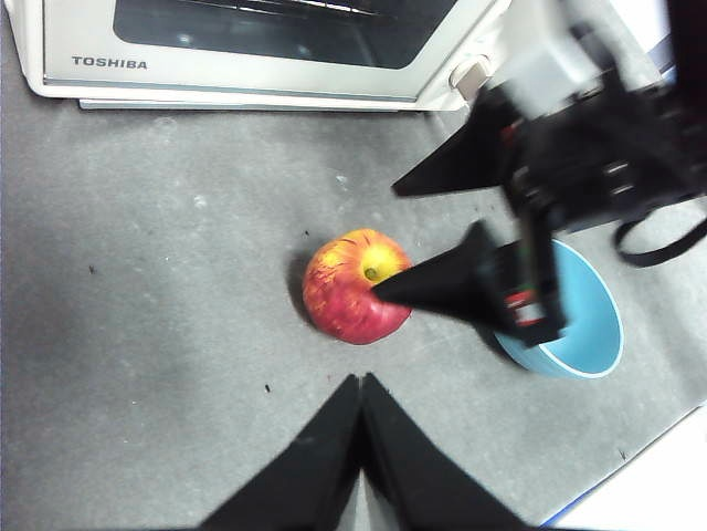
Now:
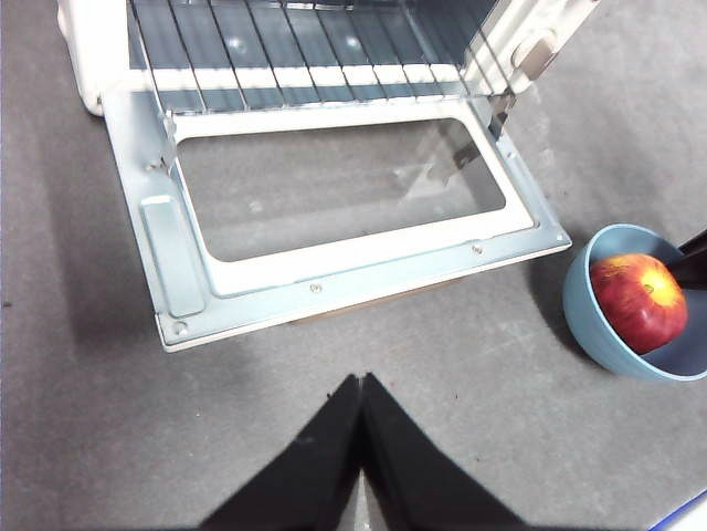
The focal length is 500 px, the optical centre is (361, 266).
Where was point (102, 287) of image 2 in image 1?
[36, 270]
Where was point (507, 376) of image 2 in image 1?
[435, 372]
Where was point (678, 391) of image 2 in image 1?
[584, 390]
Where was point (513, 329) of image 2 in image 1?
[441, 328]
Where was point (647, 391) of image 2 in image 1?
[557, 389]
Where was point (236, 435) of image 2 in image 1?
[173, 423]
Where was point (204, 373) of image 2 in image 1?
[142, 361]
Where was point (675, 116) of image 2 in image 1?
hidden
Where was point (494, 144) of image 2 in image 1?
hidden
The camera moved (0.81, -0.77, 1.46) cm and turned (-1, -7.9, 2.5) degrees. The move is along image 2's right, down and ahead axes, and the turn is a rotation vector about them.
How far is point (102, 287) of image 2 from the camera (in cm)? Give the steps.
Same point in image 1: (36, 270)
Lens distortion: small
Without the rotation = (36, 270) rotated by (1, 7.9, -2.5) degrees = (127, 273)
Shift in x = 127 - 102 = 25 px
Pixels from centre = 127 - 361 = -234 px
Depth = (focal length * move right - pixels from centre * move ahead) / shift = (500 * 0.81 - (-234) * 1.46) / 25 = (405 - (-341.64)) / 25 = 746.64 / 25 = 29.9 cm
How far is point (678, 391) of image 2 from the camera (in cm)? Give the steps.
Same point in image 1: (584, 390)
Lens distortion: small
Without the rotation = (584, 390) rotated by (1, 7.9, -2.5) degrees = (677, 378)
Shift in y = 378 - 391 = -13 px
Pixels from centre = 378 - 266 = 112 px
Depth = (focal length * move down - pixels from centre * move ahead) / shift = (500 * (-0.77) - 112 * 1.46) / (-13) = (-385 - 163.52) / (-13) = -548.52 / (-13) = 42.2 cm
